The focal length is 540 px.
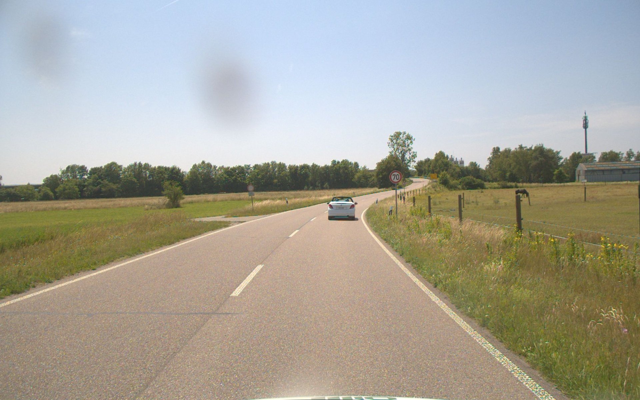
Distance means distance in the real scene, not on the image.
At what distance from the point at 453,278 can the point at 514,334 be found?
3262mm

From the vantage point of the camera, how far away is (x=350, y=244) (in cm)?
1732

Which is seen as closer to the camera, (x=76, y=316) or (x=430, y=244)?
(x=76, y=316)

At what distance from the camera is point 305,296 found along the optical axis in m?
8.46

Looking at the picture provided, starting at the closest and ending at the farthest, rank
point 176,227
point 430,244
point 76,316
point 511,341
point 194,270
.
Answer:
point 511,341
point 76,316
point 194,270
point 430,244
point 176,227

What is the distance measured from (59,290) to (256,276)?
3.44m

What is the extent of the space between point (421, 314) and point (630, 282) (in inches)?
133

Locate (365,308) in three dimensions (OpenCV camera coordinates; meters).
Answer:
(0.57, 1.49, 7.53)

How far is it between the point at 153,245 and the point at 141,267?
425 centimetres

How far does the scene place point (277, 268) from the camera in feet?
38.3

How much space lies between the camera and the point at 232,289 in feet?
29.5

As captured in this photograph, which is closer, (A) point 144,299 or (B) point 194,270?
(A) point 144,299

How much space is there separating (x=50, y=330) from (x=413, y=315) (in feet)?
14.7

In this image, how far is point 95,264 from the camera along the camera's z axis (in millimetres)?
11868

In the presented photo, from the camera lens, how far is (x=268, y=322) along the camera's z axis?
6678mm

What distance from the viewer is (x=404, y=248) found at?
1442cm

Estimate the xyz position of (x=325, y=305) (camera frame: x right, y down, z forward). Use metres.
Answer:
(0.00, 1.48, 7.71)

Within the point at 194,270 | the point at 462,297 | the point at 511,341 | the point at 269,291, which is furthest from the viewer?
the point at 194,270

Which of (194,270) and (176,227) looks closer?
(194,270)

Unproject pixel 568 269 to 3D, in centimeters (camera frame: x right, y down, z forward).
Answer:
(422, 120, 932)

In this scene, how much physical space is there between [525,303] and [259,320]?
345 cm

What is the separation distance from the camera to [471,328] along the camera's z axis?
21.4 feet

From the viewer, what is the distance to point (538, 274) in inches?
394
